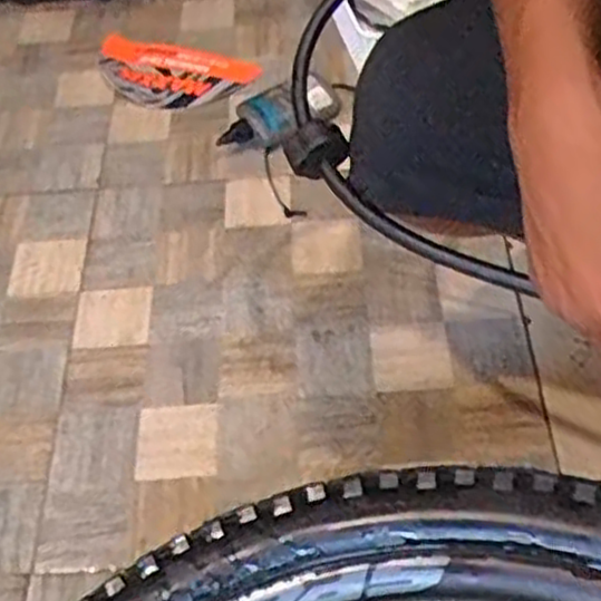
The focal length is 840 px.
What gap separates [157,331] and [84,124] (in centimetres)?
30.6

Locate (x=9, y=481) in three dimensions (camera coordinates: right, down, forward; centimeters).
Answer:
(-23.2, 14.4, 66.9)

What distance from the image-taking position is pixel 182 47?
3.323 ft

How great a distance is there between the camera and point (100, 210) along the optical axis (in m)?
0.856

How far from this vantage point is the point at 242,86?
95.3 cm

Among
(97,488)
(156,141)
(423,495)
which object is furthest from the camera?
(156,141)

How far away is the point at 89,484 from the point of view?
667mm

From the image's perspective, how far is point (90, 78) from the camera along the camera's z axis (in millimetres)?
980

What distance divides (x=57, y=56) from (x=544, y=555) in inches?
32.49

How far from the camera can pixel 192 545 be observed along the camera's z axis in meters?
0.525

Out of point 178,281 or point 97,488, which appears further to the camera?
point 178,281

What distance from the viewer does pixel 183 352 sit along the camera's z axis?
2.388ft

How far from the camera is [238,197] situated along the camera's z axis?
0.845 metres

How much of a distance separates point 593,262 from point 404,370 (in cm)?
35.7

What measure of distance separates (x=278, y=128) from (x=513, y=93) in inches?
19.27

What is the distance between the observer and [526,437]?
0.654 m

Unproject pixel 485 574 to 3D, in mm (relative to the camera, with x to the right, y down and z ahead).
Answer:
(108, 160, 489)

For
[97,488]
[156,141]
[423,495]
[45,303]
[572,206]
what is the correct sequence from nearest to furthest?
[572,206]
[423,495]
[97,488]
[45,303]
[156,141]

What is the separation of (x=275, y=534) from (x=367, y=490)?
6.3cm

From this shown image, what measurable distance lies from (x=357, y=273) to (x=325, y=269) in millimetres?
31

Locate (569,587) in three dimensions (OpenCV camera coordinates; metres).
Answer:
(0.152, 0.162, 0.474)

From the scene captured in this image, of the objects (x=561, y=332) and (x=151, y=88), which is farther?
(x=151, y=88)

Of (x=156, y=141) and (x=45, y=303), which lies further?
(x=156, y=141)
